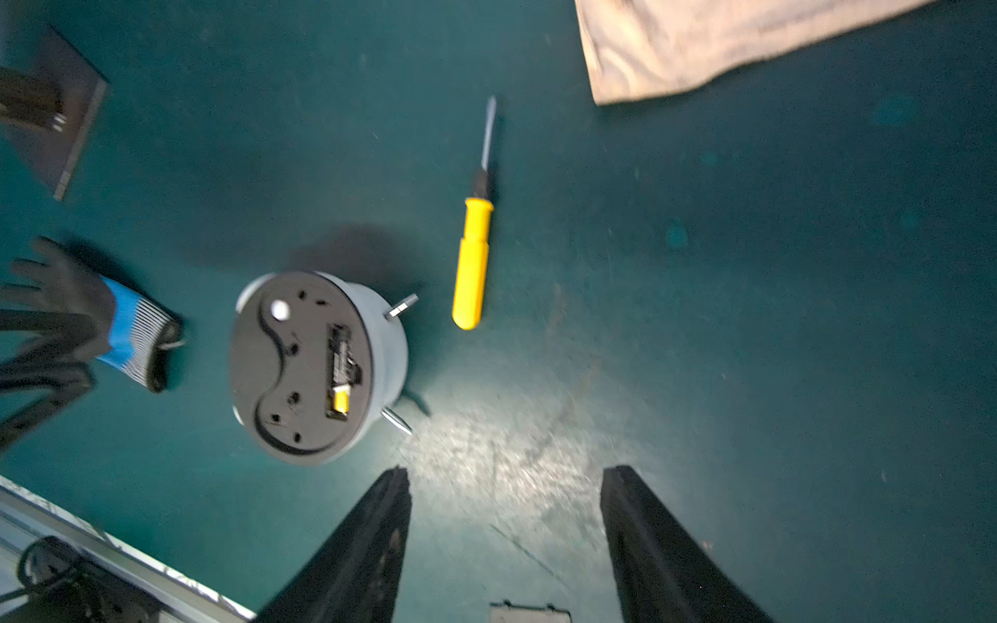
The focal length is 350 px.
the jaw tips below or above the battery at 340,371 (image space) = below
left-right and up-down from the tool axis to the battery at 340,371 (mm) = 102 to the left / 52 down
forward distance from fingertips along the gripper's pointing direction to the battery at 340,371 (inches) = 5
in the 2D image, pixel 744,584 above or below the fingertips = below
